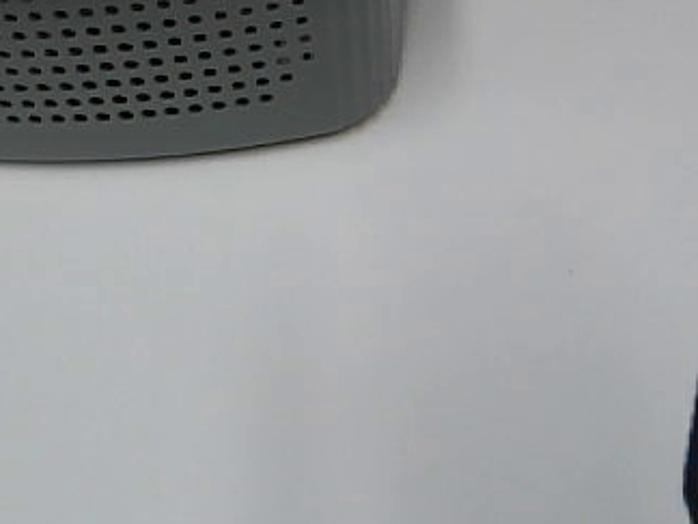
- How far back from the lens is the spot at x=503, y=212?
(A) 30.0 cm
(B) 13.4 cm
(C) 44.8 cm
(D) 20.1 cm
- (C)
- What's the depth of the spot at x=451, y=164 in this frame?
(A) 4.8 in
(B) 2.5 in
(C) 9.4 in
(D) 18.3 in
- (D)
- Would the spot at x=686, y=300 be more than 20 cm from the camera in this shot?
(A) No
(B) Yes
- (B)
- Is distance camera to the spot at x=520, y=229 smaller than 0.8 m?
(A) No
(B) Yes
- (B)
